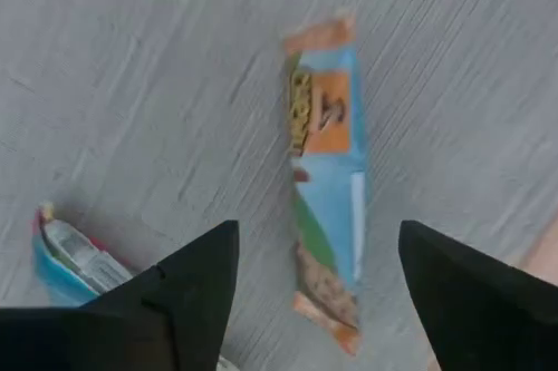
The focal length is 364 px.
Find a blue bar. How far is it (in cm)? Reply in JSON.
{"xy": [78, 262], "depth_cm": 18.7}
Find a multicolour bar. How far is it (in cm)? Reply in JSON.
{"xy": [325, 221], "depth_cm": 16.5}
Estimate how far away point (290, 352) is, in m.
0.202
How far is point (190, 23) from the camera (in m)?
0.172
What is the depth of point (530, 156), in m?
0.174
